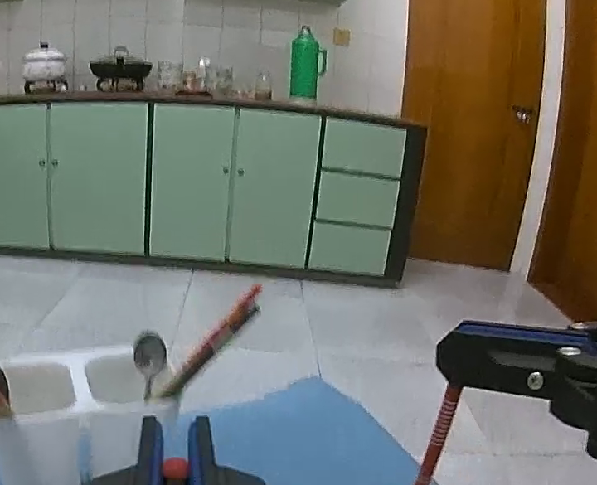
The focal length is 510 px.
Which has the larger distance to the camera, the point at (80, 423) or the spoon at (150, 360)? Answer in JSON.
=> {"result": "spoon"}
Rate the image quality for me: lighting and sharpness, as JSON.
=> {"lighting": "adequate indoor light", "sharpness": "soft, somewhat blurry"}
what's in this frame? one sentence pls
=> A gripper camera view of a kitchen, with a white divided holder and a blue surface in front and a row of green cabinets behind.
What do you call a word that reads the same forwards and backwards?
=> A palindrome
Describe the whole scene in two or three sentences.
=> Pale green cabinets with a dark countertop run along a tiled wall, with pots, glass containers and a green flask on top. A wooden door is to the right, and the floor is light tile. In the foreground, dark gripper parts are in view near a white holder with utensils and a blue surface.
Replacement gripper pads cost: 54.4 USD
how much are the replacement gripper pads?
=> The replacement gripper pads cost 54.4 USD.
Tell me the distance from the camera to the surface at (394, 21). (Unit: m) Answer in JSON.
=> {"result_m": 2.56}
